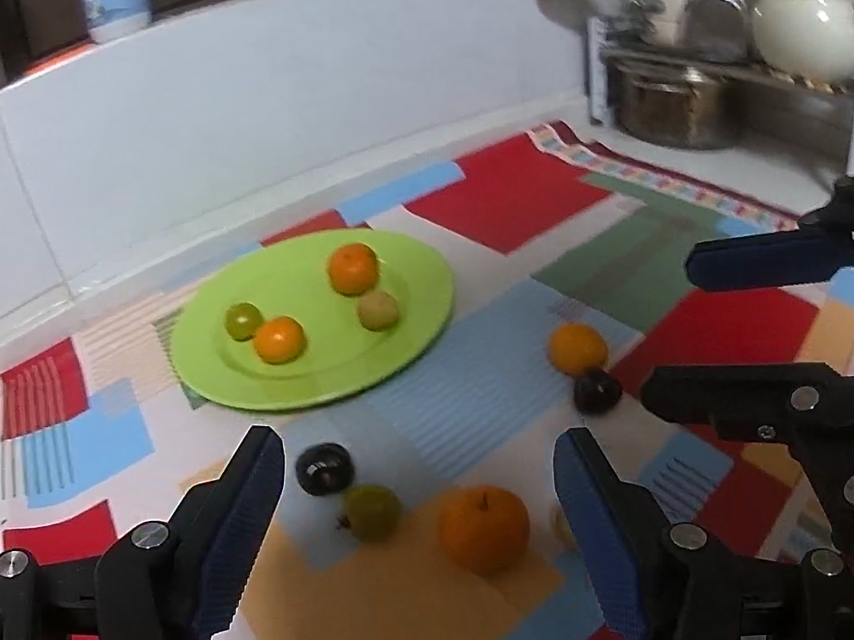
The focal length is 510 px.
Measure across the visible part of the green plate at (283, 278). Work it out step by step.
Physical size ≈ 21.2 cm
Edges: (173, 362), (451, 276)
Size in the image = √((451 − 173)² + (362 − 276)²) = 291 px
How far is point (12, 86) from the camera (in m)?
0.287
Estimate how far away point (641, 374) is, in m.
0.292
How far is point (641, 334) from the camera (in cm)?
32.2
